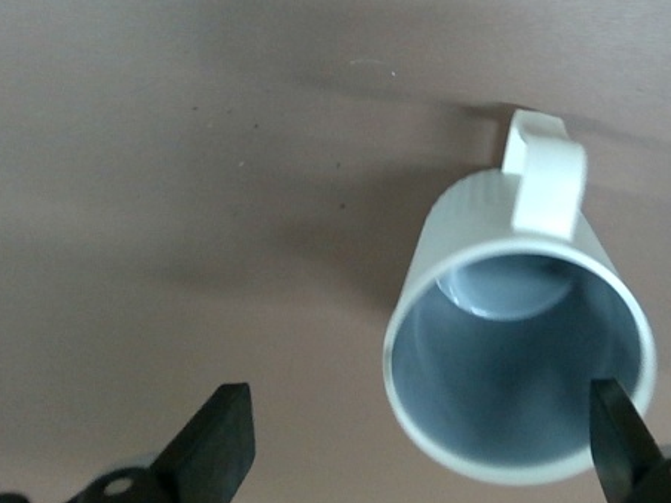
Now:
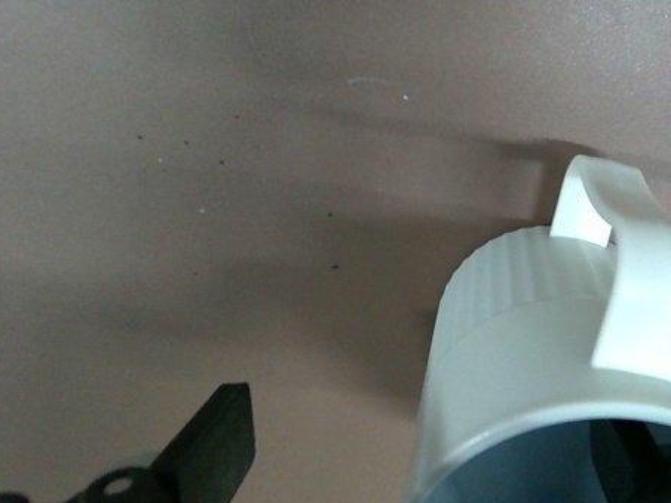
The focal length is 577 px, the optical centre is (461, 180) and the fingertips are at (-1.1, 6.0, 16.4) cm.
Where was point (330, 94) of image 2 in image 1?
[337, 72]
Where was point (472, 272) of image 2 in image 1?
[444, 199]
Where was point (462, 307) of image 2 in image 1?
[434, 220]
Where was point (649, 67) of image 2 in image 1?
[572, 47]
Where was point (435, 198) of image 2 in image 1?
[418, 149]
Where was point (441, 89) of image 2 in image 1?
[419, 67]
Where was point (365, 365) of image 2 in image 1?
[368, 284]
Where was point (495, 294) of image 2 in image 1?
[457, 207]
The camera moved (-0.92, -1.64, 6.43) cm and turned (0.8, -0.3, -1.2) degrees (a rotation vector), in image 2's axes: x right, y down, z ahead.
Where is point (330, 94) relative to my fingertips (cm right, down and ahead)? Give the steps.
Match in image 1: (337, 72)
Lens distortion: small
Corrected for the turn = (337, 72) rotated by (-0.8, 0.3, 1.2) degrees = (343, 78)
Parallax in y = 78 - 94 = -16 px
Pixels from centre = 78 - 180 = -102 px
Depth = (focal length * move down - pixels from centre * move ahead) / parallax = (577 * (-1.64) - (-102) * 6.43) / (-16) = (-946.28 - (-655.86)) / (-16) = -290.42 / (-16) = 18.2 cm
Right of the camera = (x - centre x) * depth / focal length = (330 - 461) * 18.2 / 577 = -4.1 cm
Down from the camera = (y - centre y) * depth / focal length = (94 - 180) * 18.2 / 577 = -2.7 cm
Offset = (right, down, depth) - fingertips = (-4.1, -2.7, 18.2) - (-1.1, 6.0, 16.4) = (-3.0, -8.7, 1.8) cm
If I closed now, would that point be between the fingertips? no
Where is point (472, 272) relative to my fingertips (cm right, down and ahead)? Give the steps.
Match in image 1: (444, 199)
Lens distortion: small
Corrected for the turn = (444, 199) rotated by (-0.8, 0.3, 1.2) degrees = (447, 207)
Parallax in y = 207 - 272 = -65 px
Pixels from centre = 207 - 180 = 27 px
Depth = (focal length * move down - pixels from centre * move ahead) / parallax = (577 * (-1.64) - 27 * 6.43) / (-65) = (-946.28 - 173.61) / (-65) = -1119.89 / (-65) = 17.2 cm
Right of the camera = (x - centre x) * depth / focal length = (472 - 461) * 17.2 / 577 = 0.3 cm
Down from the camera = (y - centre y) * depth / focal length = (272 - 180) * 17.2 / 577 = 2.7 cm
Offset = (right, down, depth) - fingertips = (0.3, 2.7, 17.2) - (-1.1, 6.0, 16.4) = (1.4, -3.3, 0.8) cm
If I closed now, would that point be between the fingertips? no
